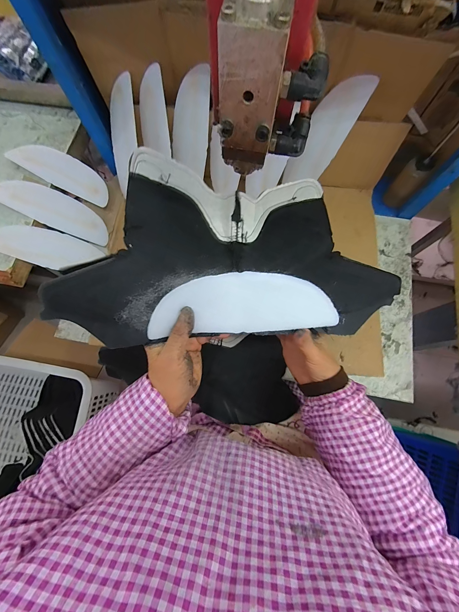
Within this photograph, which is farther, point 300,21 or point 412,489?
point 412,489

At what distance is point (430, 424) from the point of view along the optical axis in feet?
3.266

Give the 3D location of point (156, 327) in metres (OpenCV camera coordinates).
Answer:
(-0.081, 0.024, 0.279)

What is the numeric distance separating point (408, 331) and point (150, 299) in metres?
0.460

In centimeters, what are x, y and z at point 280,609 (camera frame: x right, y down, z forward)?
(3.1, 18.5, 15.3)

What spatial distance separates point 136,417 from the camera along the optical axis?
27.3 cm

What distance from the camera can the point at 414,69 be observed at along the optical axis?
13.87 inches

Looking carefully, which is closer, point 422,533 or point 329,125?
point 422,533

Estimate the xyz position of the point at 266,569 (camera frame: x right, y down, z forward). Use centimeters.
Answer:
(2.6, 18.4, 17.4)

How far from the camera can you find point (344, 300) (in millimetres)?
301

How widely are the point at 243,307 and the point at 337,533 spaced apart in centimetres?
22.5

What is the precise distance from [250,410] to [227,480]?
7.46 inches

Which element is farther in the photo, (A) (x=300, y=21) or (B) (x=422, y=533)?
(B) (x=422, y=533)

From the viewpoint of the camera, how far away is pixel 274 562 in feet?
0.590

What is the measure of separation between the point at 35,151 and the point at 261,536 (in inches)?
27.32

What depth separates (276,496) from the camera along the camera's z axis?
234 millimetres

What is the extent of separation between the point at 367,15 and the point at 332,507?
22.11 inches

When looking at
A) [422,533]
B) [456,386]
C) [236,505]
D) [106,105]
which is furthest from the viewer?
[106,105]

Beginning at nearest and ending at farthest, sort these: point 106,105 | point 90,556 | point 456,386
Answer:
point 90,556 → point 456,386 → point 106,105

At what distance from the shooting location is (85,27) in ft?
1.184

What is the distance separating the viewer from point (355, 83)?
0.376 meters

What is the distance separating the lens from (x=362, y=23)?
321 mm

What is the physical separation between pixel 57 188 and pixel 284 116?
0.527m
